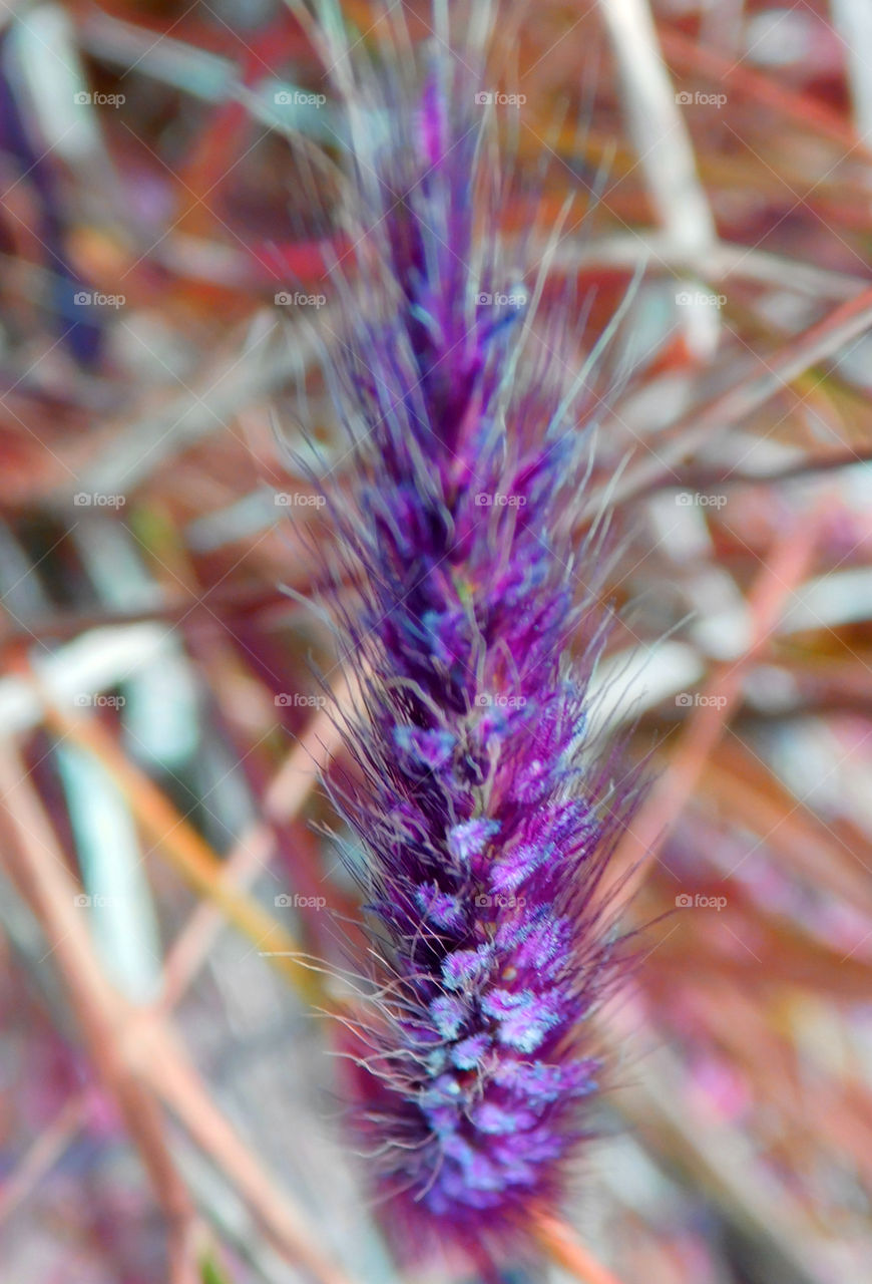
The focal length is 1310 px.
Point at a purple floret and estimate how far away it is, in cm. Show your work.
Pixel: (469, 705)
Edge pixels: (434, 76), (496, 1253)
Size in pixels = √((496 - 434)² + (1253 - 76)²) = 1179 px
Real size ≈ 7.0 cm
Depth = focal length × real size / size in pixels = 1310 × 7.0 / 1179 = 7.8 cm
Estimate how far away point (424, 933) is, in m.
0.08
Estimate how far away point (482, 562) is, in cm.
7.8
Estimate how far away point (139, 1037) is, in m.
0.11
